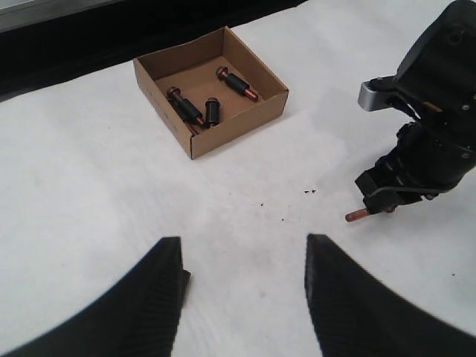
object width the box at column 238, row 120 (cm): 15.7
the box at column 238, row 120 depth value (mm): 452
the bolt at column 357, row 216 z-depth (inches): 16.4
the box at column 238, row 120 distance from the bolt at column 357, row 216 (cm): 17.9
